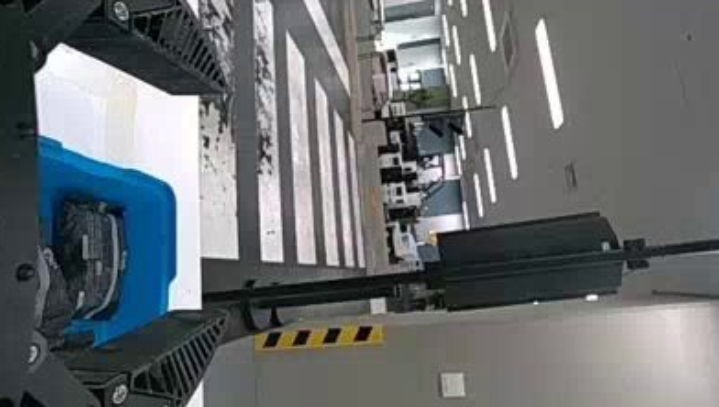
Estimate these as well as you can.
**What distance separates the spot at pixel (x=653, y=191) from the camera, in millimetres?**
About 2699 millimetres from the camera.

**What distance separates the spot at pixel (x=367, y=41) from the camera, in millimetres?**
About 7645 millimetres from the camera.

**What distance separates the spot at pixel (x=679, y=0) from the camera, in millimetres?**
About 2226 millimetres from the camera.

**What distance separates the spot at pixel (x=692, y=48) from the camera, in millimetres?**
About 2162 millimetres from the camera.

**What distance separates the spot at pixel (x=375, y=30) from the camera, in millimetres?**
About 7597 millimetres from the camera.

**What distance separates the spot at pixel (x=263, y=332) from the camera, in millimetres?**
About 2580 millimetres from the camera.

